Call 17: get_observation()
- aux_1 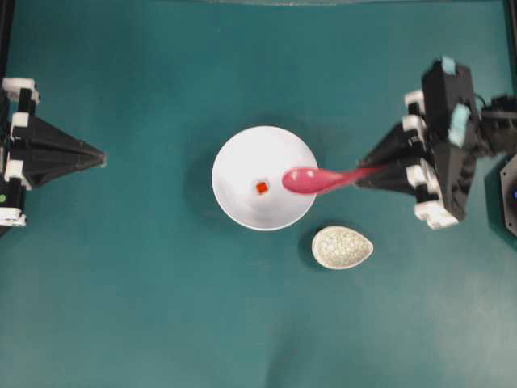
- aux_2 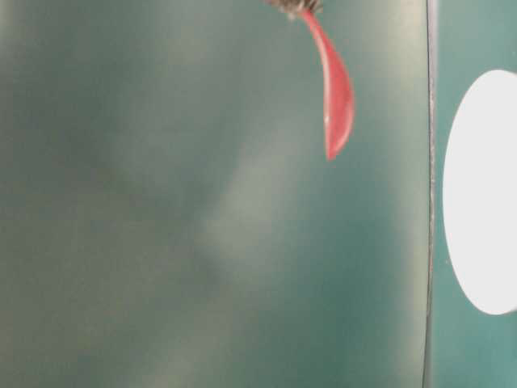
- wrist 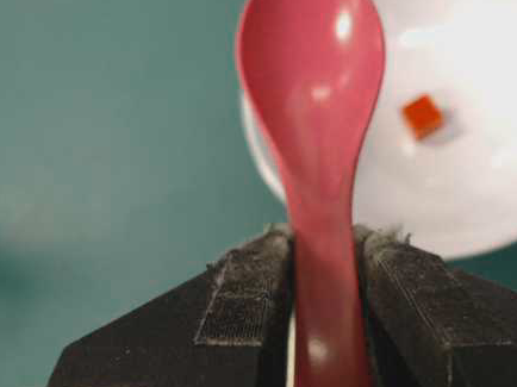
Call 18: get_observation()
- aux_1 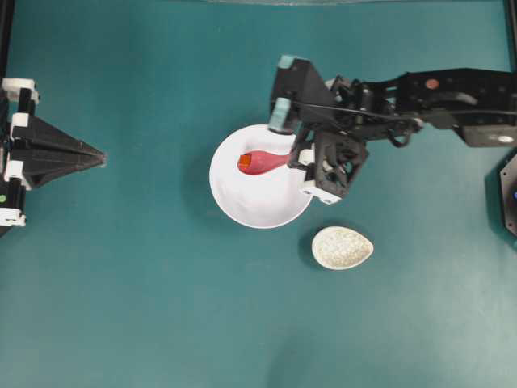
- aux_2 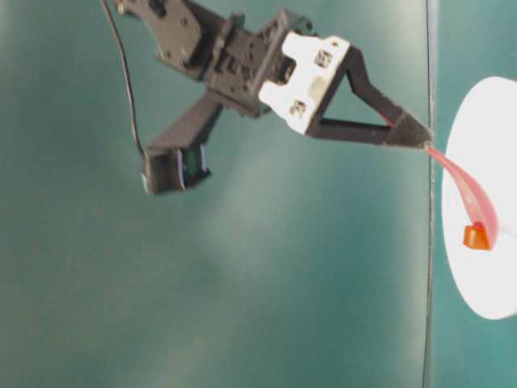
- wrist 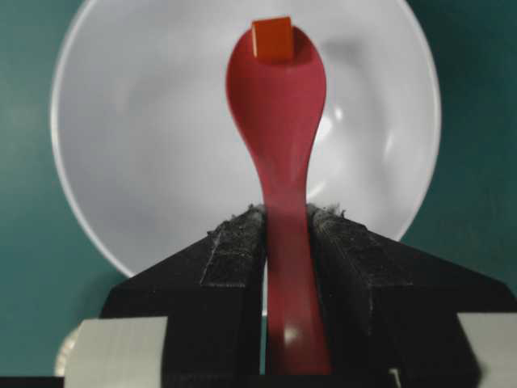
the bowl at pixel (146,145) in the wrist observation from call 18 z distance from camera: 0.25 metres
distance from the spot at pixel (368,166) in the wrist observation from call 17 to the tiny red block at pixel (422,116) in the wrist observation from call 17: 0.03 metres
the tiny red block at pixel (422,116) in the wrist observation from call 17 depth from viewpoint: 0.34 metres
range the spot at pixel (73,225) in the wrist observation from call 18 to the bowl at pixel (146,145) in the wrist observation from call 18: 0.07 metres
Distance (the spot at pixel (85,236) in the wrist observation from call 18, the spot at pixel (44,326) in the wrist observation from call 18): 0.06 metres
